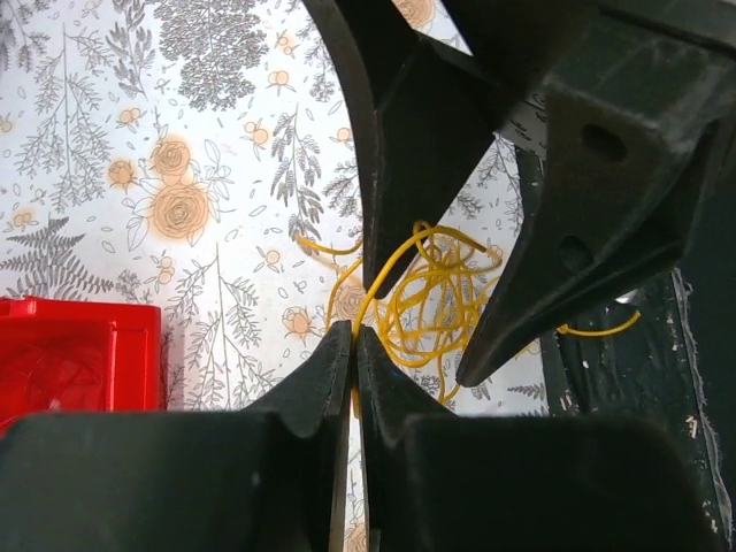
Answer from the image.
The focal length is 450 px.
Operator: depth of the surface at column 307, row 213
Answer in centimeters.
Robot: 30.8 cm
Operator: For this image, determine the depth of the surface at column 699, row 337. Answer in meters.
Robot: 0.271 m
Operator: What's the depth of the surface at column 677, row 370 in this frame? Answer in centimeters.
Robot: 27.1 cm
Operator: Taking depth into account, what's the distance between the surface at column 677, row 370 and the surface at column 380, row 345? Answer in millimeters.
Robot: 244 mm
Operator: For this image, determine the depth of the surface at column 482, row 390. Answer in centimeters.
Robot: 27.8 cm
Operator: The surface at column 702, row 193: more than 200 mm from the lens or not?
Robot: no
